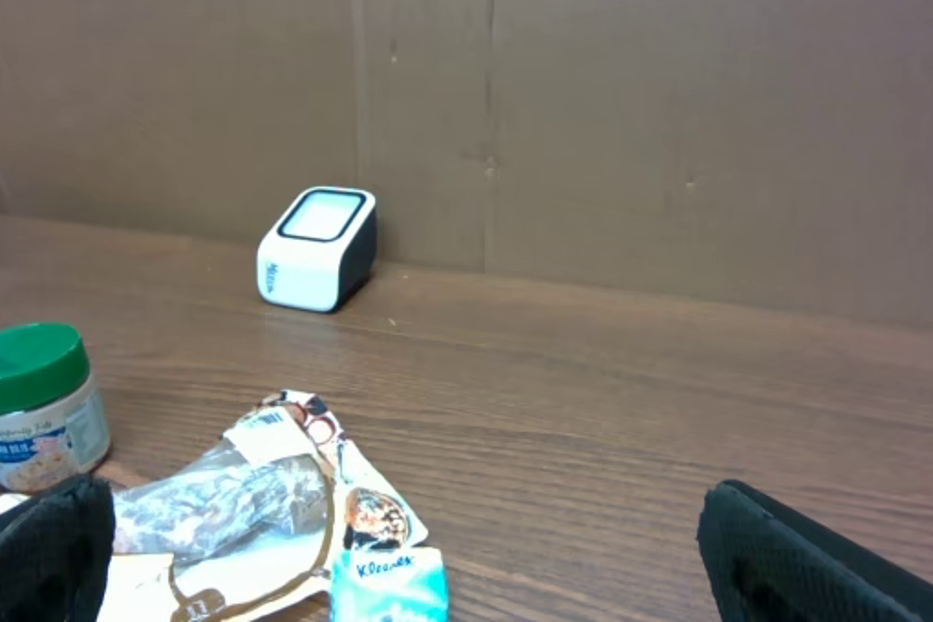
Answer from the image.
Tap the teal pack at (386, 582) on its left side, camera view. Does the teal pack end up farther or closer, relative to the jar?
farther
Which side of the jar is the midpoint between the jar and the packet at (233, 536), right or left?
right
If a detector's box for the packet at (233, 536) landed squarely on the teal pack, is the box displaced to the right or left of where it belongs?
right
Suppose the gripper picks items starting from the bottom of the frame and working up. Which of the packet at (233, 536) or the jar does it pick second?
the jar
Treating the picture as a map oriented with south at the top, which is further south: the jar or the teal pack?
the jar
